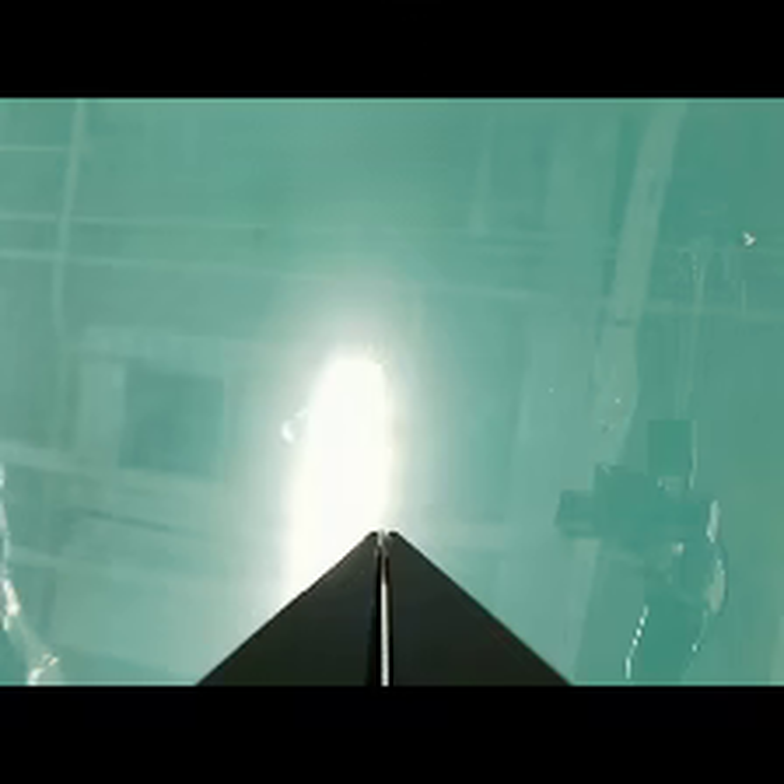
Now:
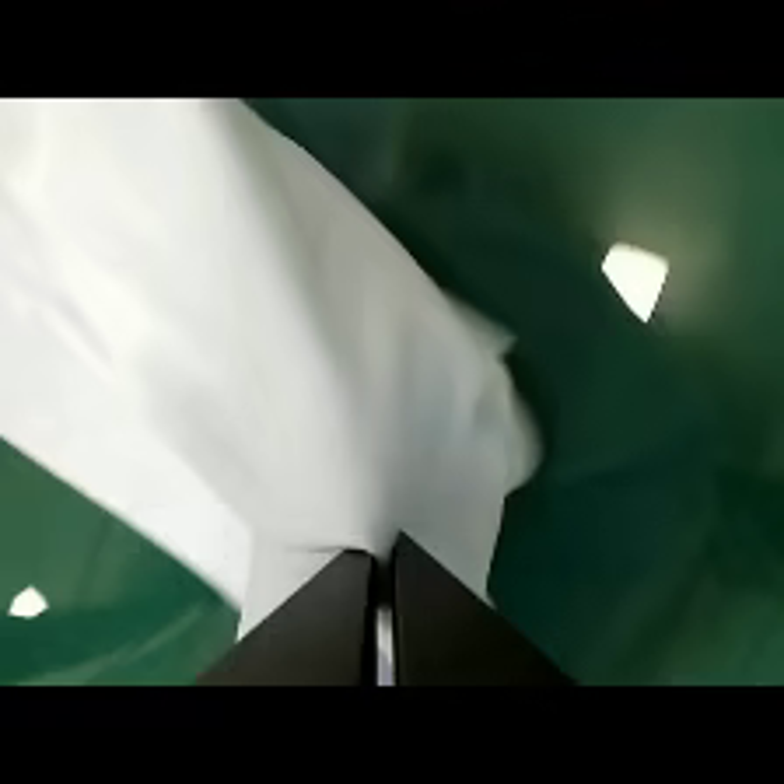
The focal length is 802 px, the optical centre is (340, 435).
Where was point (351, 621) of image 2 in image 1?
on the gripper
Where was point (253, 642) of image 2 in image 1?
on the gripper
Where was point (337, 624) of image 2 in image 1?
on the gripper
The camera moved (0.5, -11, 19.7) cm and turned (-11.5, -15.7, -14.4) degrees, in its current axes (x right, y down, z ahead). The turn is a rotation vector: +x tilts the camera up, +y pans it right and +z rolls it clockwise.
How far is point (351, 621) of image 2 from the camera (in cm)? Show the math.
Same point in image 1: it moves with the camera, so can't triangulate
Depth ≈ 12.3 cm
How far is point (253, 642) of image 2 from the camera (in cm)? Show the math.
Same point in image 1: it moves with the camera, so can't triangulate
Depth ≈ 11.8 cm
